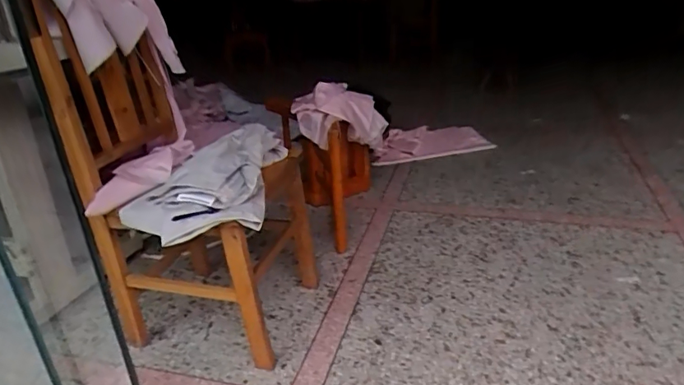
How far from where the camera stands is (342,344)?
3.867 ft

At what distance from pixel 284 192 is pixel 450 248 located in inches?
22.01

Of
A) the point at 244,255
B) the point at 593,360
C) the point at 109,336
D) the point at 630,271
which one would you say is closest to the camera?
the point at 244,255

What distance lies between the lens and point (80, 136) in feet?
3.386

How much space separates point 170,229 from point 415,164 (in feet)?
3.992

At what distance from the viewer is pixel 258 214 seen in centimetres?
93.5

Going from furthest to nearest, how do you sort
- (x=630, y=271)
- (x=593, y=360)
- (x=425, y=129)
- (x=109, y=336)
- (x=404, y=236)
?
(x=425, y=129) → (x=404, y=236) → (x=630, y=271) → (x=109, y=336) → (x=593, y=360)

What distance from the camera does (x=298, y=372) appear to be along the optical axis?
1113 millimetres

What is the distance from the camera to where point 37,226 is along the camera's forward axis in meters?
1.182

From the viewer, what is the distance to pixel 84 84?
101.7 cm

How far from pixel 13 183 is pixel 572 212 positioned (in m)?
1.562

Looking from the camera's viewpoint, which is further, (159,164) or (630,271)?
(630,271)

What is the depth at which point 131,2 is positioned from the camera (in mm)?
1092

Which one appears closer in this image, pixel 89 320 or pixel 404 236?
pixel 89 320

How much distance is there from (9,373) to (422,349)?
97.1cm

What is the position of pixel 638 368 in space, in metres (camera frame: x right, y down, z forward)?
(0.644, 0.383, 1.066)

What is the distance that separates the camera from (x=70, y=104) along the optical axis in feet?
3.333

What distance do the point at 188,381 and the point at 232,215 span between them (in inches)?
17.41

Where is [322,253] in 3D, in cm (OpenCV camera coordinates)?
(-6.0, 19.1, 153.1)

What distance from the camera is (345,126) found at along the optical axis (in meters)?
1.559

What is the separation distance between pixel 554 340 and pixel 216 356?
2.599ft

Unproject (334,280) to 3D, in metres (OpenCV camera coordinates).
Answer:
(-0.022, 0.248, 1.387)

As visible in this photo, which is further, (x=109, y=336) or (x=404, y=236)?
(x=404, y=236)
